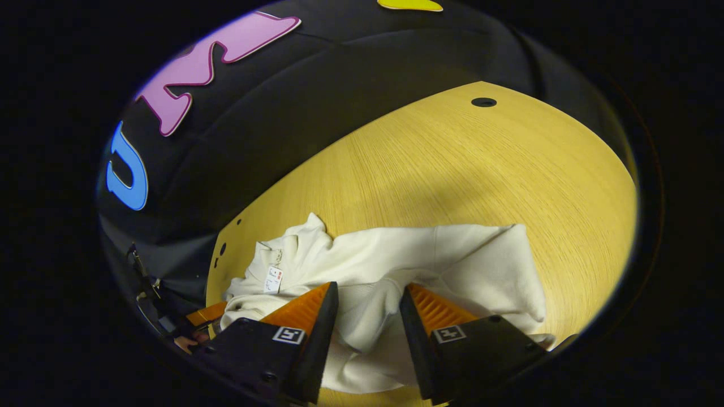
The distance between the camera and point column 423, row 163 comes out to 243 mm.
Looking at point column 485, row 298 and point column 231, row 207, the camera sits closer to point column 485, row 298.
The distance from the camera to point column 264, row 119 is 297 mm.
Point column 514, row 163 lies at roughly 162 mm from the camera.
